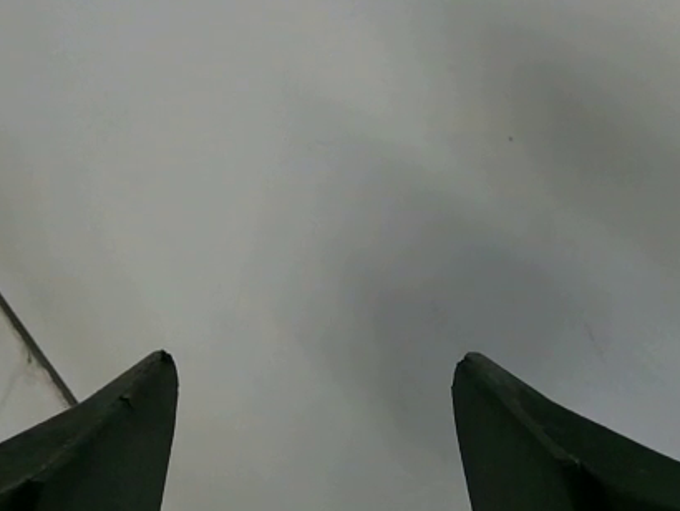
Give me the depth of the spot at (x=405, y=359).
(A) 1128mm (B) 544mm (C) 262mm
C
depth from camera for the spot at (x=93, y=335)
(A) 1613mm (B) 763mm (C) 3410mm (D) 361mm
D
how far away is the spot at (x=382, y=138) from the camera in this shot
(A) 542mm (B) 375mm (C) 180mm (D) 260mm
D
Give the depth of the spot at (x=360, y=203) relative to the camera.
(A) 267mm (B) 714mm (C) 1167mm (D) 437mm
A
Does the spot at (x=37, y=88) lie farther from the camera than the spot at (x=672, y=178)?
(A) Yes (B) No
A
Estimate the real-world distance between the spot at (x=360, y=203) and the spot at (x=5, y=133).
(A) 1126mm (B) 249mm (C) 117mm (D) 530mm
B
